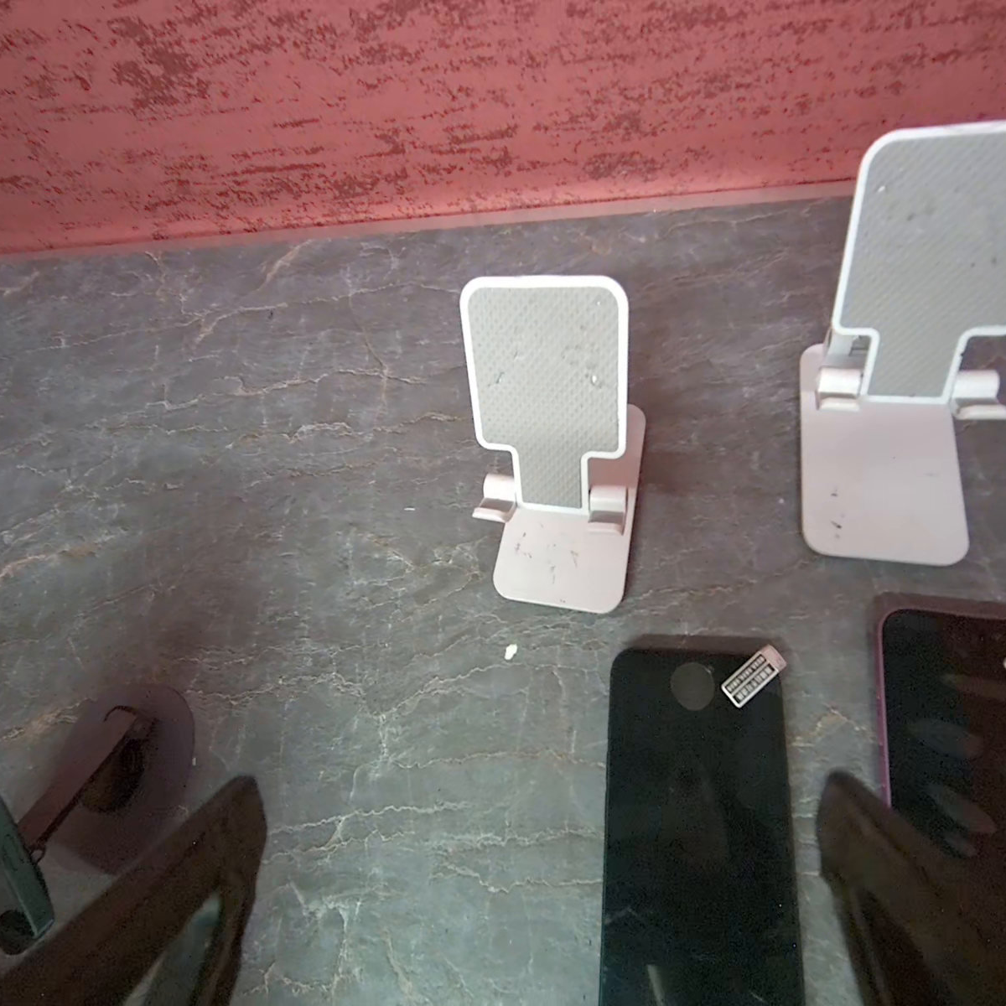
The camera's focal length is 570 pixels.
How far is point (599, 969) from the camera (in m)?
0.22
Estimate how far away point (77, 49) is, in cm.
37.9
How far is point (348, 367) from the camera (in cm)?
38.0
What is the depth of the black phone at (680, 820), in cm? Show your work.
True size ≈ 7.3 cm
Edge pixels: (604, 820), (791, 820)
Size in the image = 791 - 604 = 187 px
Depth = focal length × true size / size in the image = 570 × 7.3 / 187 = 22.3 cm
